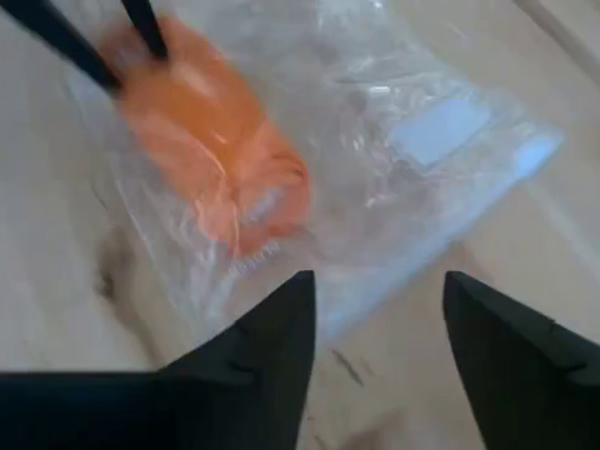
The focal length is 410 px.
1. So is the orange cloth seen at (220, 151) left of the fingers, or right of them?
Pretty sure it's left.
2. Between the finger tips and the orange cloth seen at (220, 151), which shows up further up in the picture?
In the picture, the orange cloth seen at (220, 151) appears further up.
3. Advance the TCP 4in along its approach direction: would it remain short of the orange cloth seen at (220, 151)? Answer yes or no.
no
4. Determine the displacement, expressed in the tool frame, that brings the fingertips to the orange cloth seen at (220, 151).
Shift 2.3in to the left, 1.0in up and 2.4in forward.
